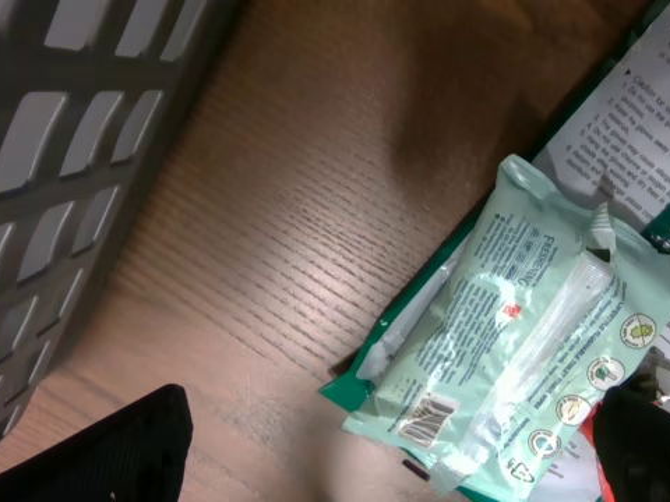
How far must the end effector move forward until its tips are level with the pale green pouch (mm)?
Answer: 65
I need to center on the pale green pouch. Shift left or right?
Answer: right
